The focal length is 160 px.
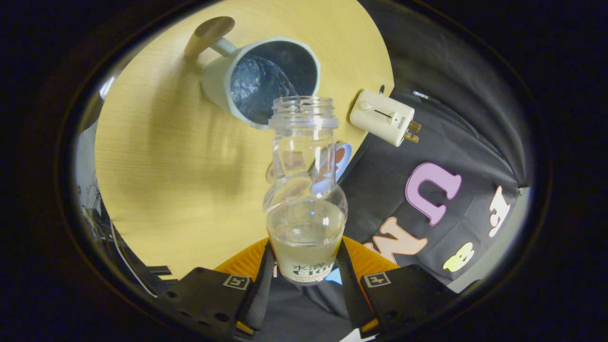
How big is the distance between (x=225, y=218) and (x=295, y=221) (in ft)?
0.95

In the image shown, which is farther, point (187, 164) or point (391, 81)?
point (391, 81)

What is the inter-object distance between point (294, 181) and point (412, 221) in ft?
2.63

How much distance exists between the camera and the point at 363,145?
0.80 metres

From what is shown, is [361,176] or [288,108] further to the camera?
[361,176]

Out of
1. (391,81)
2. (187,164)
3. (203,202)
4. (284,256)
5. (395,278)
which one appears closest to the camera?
(395,278)

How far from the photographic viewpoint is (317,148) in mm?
85

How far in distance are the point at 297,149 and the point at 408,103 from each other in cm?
96.9

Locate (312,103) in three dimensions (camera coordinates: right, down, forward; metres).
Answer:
(0.003, -0.046, 0.077)

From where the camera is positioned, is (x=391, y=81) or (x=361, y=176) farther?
(x=361, y=176)

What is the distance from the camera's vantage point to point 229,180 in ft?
0.85

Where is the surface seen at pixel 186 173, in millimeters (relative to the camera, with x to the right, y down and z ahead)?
(-184, -7, 184)

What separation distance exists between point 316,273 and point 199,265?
0.46 metres

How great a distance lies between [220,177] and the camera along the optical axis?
241mm

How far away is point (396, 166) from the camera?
70.5 cm

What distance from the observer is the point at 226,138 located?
0.21 meters

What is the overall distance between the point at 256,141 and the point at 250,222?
0.27m

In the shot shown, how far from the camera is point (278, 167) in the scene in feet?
0.31

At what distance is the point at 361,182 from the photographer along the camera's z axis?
790mm

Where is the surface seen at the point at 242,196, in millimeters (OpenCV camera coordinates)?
(-141, 49, 316)

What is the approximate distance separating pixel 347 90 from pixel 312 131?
361 millimetres

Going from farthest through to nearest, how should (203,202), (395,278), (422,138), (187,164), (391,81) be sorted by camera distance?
(422,138) > (391,81) > (203,202) > (187,164) > (395,278)

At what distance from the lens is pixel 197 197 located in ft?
0.73
